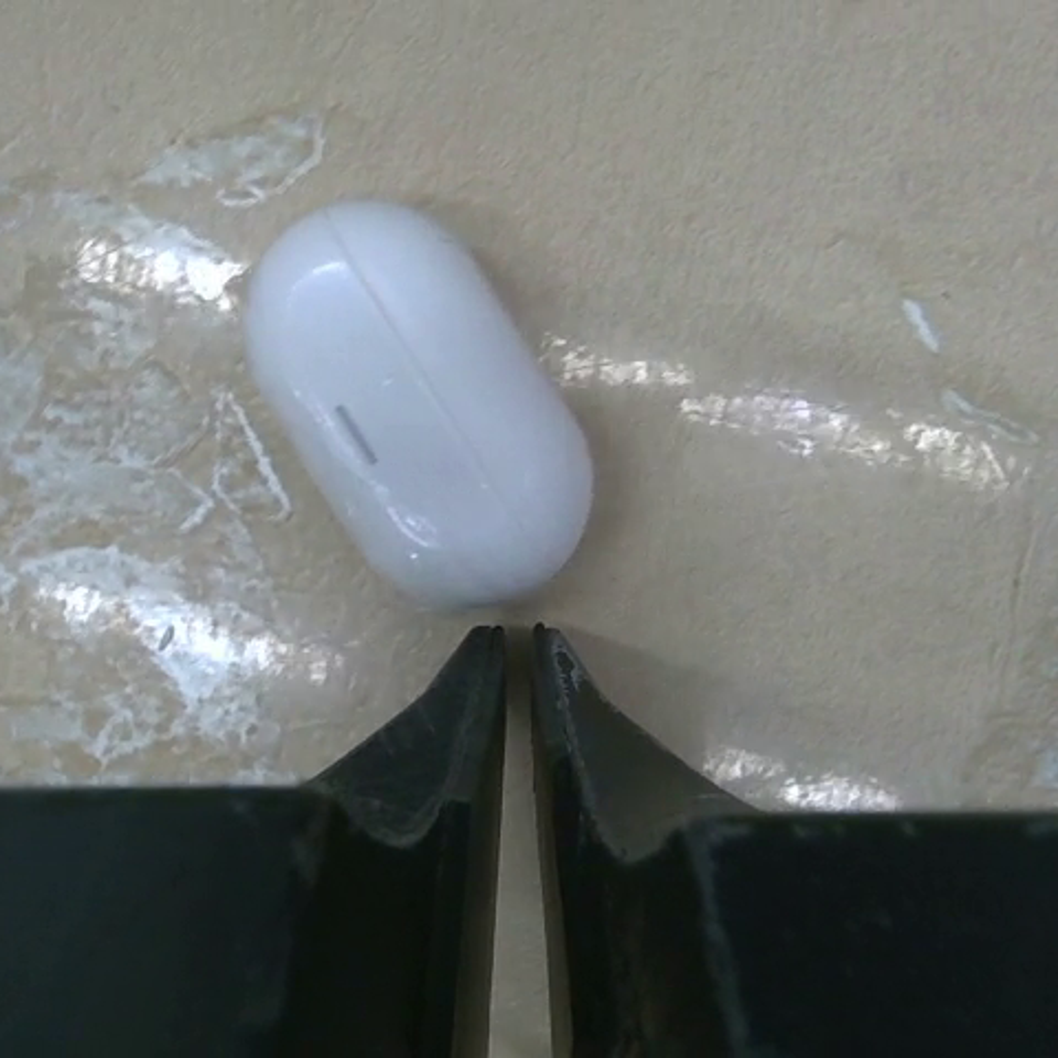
Need the white oval charging case located at (426, 419)'s length.
Options: 6 cm | 3 cm
Answer: 6 cm
I'm about to grab the white oval charging case located at (426, 419). How wide is it?
Options: 7 cm | 2 cm | 4 cm | 1 cm
Answer: 4 cm
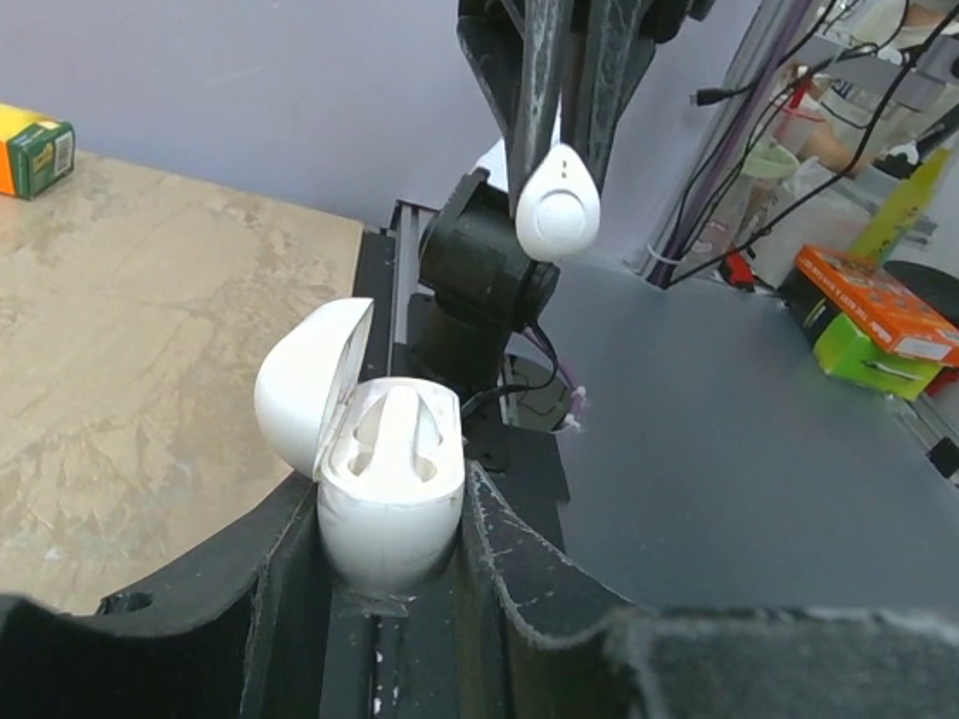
Need the white earbud located at (560, 201)'s length. No need to be exact.
Answer: 2 cm
